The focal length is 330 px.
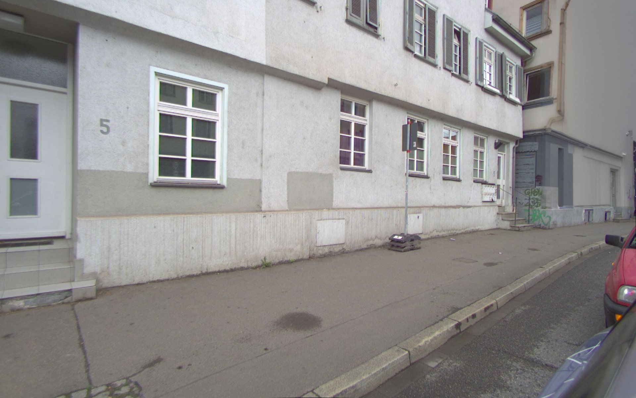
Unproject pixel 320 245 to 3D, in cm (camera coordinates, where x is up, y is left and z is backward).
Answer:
(-99, -14, -676)

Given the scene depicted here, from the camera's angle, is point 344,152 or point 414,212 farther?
point 414,212

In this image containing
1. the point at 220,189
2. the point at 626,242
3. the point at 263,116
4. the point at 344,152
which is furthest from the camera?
the point at 344,152

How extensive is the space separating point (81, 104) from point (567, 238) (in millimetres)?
12459

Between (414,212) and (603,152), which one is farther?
(603,152)

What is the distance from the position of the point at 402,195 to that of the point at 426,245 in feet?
4.58

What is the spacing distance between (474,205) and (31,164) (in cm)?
1160

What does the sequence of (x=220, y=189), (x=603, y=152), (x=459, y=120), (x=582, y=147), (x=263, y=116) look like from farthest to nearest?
(x=603, y=152) → (x=582, y=147) → (x=459, y=120) → (x=263, y=116) → (x=220, y=189)

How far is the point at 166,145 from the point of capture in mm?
5099

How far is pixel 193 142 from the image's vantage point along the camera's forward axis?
540 centimetres

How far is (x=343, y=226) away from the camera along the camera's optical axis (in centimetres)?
722

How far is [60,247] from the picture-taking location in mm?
4256

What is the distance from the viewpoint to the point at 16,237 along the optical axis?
4.62m

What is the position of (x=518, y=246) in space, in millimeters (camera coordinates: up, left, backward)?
(-1268, -5283, -8463)

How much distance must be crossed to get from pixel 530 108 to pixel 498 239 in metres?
7.43

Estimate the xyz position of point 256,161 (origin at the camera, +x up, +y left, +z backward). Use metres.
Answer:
(0.60, 1.04, -6.01)

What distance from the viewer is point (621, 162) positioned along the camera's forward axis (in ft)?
54.8

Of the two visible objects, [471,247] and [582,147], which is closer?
[471,247]

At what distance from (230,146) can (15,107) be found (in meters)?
3.68

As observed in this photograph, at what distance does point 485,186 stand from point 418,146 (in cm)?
551

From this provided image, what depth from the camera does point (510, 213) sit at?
41.9 ft

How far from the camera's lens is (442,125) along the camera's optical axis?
10073mm

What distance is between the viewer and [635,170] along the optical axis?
1787cm
